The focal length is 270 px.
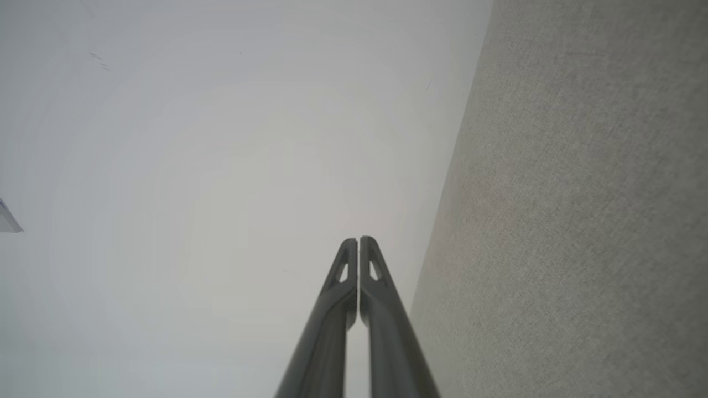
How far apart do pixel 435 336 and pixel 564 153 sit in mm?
326

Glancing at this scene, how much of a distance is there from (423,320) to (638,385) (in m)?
0.365

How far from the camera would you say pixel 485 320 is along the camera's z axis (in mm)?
260

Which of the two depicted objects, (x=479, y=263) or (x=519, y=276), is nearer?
(x=519, y=276)

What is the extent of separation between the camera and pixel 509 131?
0.793 ft

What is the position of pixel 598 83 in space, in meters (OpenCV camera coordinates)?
(0.143, -0.066, 0.152)

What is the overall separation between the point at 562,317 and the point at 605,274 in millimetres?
44

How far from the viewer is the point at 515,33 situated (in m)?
0.245

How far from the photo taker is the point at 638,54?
5.10 inches

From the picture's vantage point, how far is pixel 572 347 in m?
0.161

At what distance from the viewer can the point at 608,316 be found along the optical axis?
140 millimetres

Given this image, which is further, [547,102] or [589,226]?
[547,102]

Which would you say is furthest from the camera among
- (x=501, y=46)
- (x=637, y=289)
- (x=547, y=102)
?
(x=501, y=46)

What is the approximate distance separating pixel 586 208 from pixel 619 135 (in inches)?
1.72

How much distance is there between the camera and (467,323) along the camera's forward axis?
297 millimetres

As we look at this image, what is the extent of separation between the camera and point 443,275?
1.251ft

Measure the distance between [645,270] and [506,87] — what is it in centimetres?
18.9

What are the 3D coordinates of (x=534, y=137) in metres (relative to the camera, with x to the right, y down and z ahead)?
(0.140, -0.046, 0.207)

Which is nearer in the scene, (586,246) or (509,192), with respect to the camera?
(586,246)

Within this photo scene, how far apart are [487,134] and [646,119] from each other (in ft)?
0.532

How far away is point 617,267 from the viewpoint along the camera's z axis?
137 mm

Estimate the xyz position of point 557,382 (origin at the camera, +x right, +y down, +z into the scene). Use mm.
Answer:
(134, 121, 170)

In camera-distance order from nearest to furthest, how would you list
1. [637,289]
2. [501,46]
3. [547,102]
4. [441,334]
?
[637,289]
[547,102]
[501,46]
[441,334]
